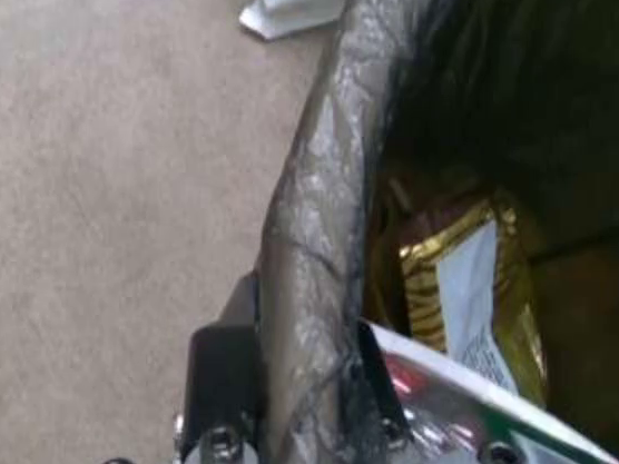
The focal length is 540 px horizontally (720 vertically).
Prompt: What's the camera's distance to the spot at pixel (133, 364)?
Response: Approximately 40.2 cm

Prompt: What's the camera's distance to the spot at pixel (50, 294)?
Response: Approximately 40.8 cm

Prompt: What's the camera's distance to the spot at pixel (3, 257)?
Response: Approximately 41.0 cm

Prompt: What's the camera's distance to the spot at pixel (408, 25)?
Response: Approximately 15.1 cm

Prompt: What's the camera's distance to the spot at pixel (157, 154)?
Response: Approximately 49.8 cm

